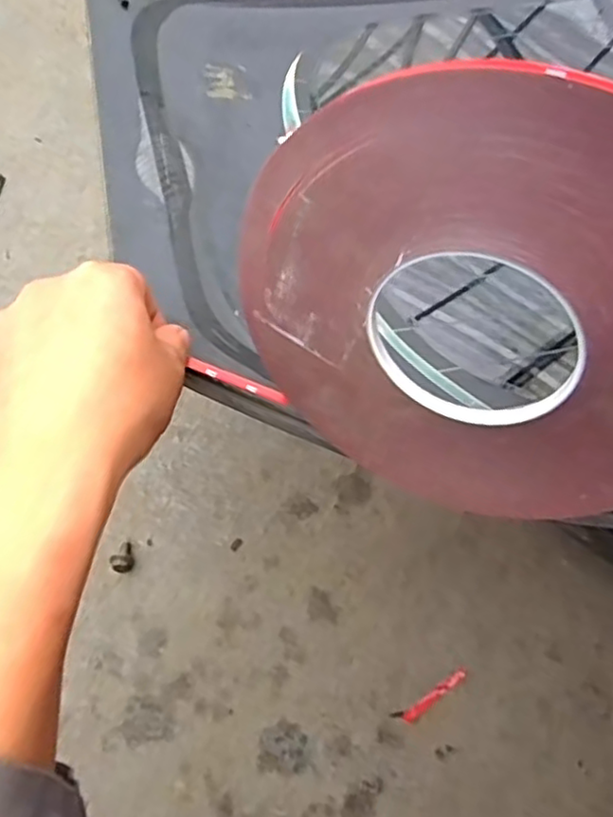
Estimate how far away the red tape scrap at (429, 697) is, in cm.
50.8
